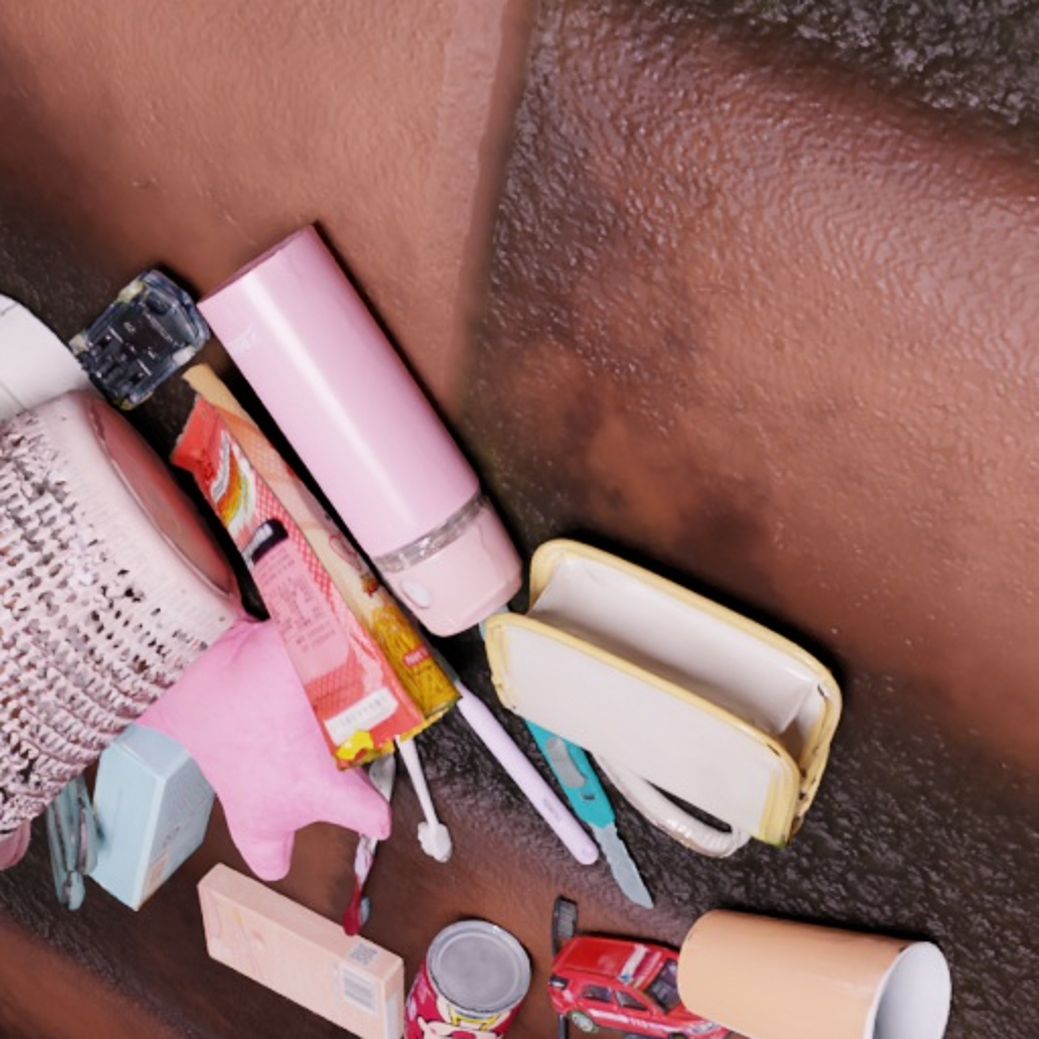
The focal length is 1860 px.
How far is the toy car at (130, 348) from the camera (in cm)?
96.1
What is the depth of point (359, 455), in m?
0.860
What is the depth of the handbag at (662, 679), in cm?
91.1
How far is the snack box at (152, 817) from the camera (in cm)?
121.5
